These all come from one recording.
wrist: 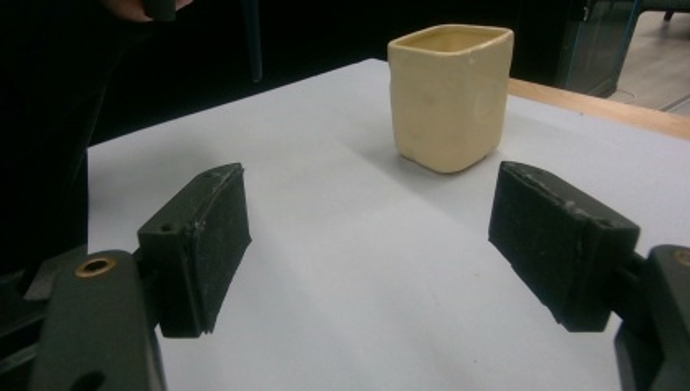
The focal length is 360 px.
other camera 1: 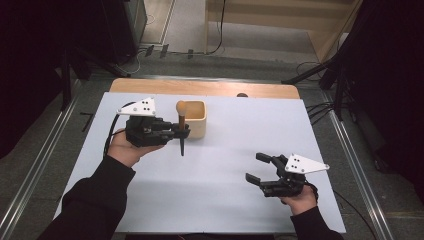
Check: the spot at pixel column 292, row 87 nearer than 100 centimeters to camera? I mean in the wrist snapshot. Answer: yes
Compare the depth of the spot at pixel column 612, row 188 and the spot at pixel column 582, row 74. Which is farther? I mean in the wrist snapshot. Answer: the spot at pixel column 582, row 74
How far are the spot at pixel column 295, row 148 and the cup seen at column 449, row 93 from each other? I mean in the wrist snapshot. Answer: 20.0 centimeters
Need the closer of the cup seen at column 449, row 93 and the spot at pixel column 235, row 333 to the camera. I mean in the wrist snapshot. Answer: the spot at pixel column 235, row 333
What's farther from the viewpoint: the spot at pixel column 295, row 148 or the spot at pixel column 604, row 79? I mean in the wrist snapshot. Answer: the spot at pixel column 604, row 79
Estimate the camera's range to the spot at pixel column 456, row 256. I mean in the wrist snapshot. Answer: 24.3 centimeters
